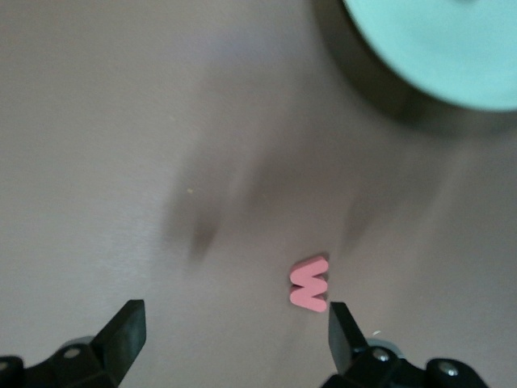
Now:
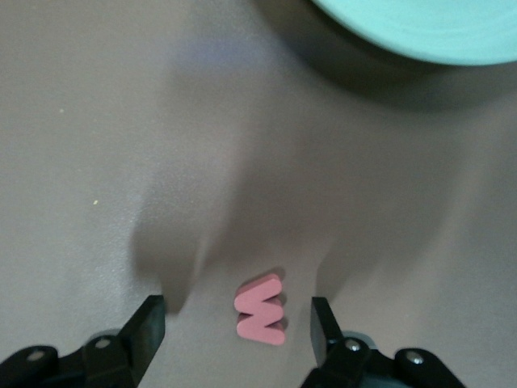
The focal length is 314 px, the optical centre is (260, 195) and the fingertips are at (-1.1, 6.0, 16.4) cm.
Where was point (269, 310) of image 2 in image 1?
[316, 284]
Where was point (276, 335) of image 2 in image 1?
[320, 304]
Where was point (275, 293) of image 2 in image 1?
[323, 271]
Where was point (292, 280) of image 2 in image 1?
[334, 262]
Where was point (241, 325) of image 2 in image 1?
[293, 294]
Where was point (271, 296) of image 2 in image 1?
[319, 273]
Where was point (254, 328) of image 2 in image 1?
[303, 297]
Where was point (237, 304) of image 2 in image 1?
[292, 277]
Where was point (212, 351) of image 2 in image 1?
[268, 313]
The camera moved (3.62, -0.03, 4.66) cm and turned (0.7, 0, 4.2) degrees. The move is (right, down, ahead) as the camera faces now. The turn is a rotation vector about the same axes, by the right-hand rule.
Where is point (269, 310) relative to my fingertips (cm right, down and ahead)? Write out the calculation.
In image 1: (316, 284)
Lens distortion: small
Corrected for the turn = (316, 284) rotated by (-0.7, 0, -4.2) degrees = (323, 284)
Disparity in x = 323 - 269 = 54 px
Pixels from centre = 323 - 260 = 63 px
Depth = (focal length * move right - pixels from centre * move ahead) / disparity = (314 * 3.62 - 63 * 4.66) / 54 = (1136.68 - 293.58) / 54 = 843.1 / 54 = 15.6 cm
Right of the camera = (x - centre x) * depth / focal length = (269 - 260) * 15.6 / 314 = 0.4 cm
Down from the camera = (y - centre y) * depth / focal length = (310 - 195) * 15.6 / 314 = 5.7 cm
Offset = (right, down, depth) - fingertips = (0.4, 5.7, 15.6) - (-1.1, 6.0, 16.4) = (1.5, -0.3, -0.8) cm
Between the fingers? yes
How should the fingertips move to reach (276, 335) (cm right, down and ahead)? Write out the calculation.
In image 1: (320, 304)
Lens distortion: small
Corrected for the turn = (320, 304) rotated by (-0.7, 0, -4.2) degrees = (328, 304)
Disparity in x = 328 - 276 = 52 px
Pixels from centre = 328 - 260 = 68 px
Depth = (focal length * move right - pixels from centre * move ahead) / disparity = (314 * 3.62 - 68 * 4.66) / 52 = (1136.68 - 316.88) / 52 = 819.8 / 52 = 15.8 cm
Right of the camera = (x - centre x) * depth / focal length = (276 - 260) * 15.8 / 314 = 0.8 cm
Down from the camera = (y - centre y) * depth / focal length = (335 - 195) * 15.8 / 314 = 7.0 cm
Offset = (right, down, depth) - fingertips = (0.8, 7.0, 15.8) - (-1.1, 6.0, 16.4) = (1.9, 1.0, -0.6) cm
Between the fingers? maybe
